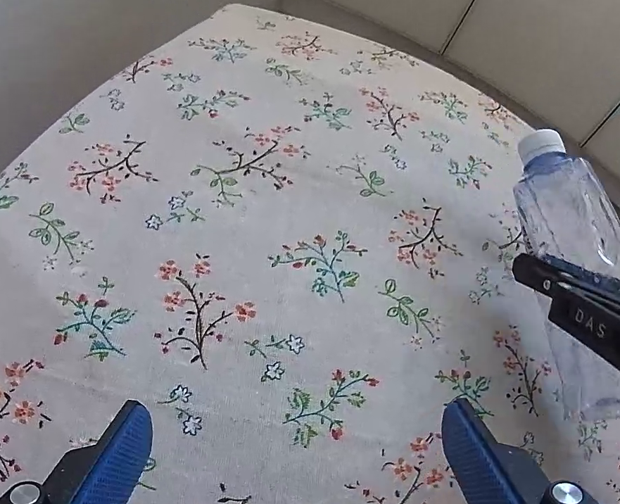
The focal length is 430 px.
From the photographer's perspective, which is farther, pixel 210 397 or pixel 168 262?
pixel 168 262

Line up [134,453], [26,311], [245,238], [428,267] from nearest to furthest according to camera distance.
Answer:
[134,453] → [26,311] → [245,238] → [428,267]

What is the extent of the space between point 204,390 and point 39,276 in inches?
3.97

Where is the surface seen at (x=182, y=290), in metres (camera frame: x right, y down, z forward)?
(-0.063, 0.018, 0.209)

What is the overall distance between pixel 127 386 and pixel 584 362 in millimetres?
233

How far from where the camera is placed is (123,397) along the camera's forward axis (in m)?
0.170

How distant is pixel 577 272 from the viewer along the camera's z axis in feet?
0.699

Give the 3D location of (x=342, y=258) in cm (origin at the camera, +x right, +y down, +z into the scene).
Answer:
(1.9, 0.4, 24.9)

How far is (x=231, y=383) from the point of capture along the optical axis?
0.191 metres

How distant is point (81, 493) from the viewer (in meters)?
0.067

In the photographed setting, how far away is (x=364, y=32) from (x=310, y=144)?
779mm

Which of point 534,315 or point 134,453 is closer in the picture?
point 134,453

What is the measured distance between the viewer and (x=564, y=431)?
0.753ft

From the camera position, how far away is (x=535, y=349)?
0.848 ft

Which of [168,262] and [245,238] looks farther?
[245,238]

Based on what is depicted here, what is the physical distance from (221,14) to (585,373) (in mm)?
416

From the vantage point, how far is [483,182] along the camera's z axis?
0.320 metres

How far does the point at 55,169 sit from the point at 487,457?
0.255m

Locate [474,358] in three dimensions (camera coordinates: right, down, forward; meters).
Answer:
(0.098, 0.061, 0.239)

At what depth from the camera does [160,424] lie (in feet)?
0.557

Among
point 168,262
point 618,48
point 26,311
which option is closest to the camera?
point 26,311

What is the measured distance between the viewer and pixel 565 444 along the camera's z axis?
0.224 metres

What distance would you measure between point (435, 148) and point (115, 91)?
242mm
